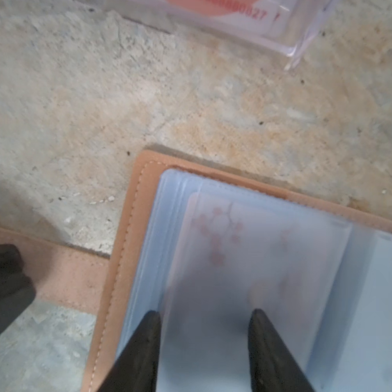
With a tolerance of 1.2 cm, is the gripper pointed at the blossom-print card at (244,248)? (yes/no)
No.
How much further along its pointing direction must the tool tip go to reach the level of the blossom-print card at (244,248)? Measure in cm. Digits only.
0.9
